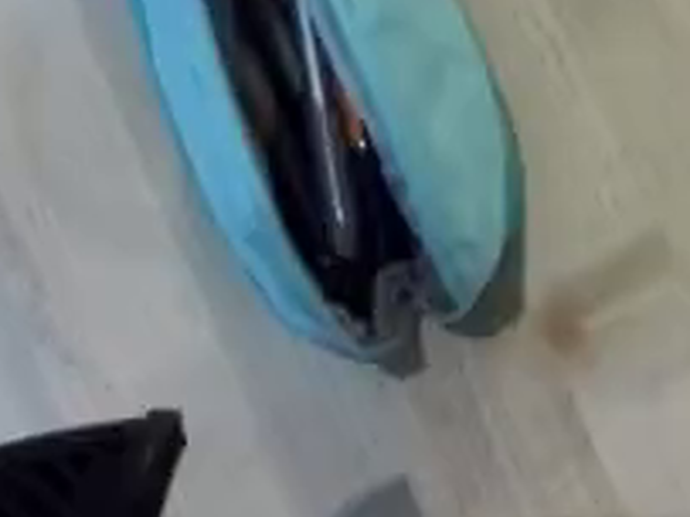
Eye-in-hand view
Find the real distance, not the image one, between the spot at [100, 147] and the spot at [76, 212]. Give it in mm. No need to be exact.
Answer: 22 millimetres.
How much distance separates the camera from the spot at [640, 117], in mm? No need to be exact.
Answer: 378 millimetres.
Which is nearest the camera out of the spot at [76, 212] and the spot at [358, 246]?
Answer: The spot at [358, 246].
